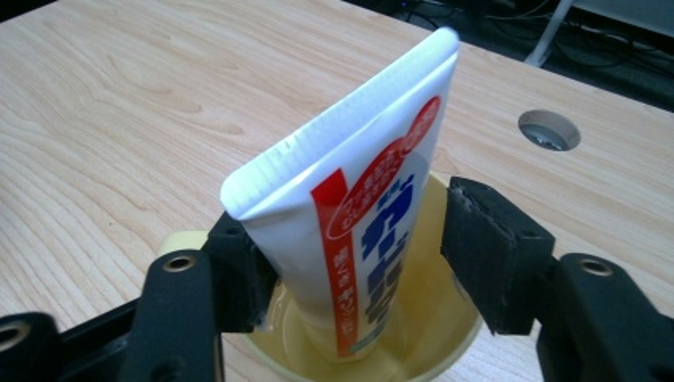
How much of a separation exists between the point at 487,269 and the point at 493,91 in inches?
11.26

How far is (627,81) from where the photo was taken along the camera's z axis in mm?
1467

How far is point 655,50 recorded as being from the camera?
152.6 centimetres

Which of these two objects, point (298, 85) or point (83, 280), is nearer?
point (83, 280)

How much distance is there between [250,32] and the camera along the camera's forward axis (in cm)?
38.1

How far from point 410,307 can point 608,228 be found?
0.159 metres

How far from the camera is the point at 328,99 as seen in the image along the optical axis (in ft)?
1.023

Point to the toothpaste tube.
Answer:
[358, 215]

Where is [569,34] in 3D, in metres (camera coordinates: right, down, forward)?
(1.146, -0.768, 1.682)

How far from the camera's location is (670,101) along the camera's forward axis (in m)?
1.397

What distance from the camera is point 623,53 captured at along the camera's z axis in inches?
62.56

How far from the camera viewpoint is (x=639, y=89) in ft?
4.709

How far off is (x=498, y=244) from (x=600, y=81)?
1.830 m

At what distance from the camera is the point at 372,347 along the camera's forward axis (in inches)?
6.89

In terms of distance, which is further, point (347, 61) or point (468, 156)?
point (347, 61)

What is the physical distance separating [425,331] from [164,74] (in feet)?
1.065

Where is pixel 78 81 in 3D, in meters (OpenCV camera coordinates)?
(-0.245, -0.103, 0.326)

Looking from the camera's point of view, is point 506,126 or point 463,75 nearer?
point 506,126
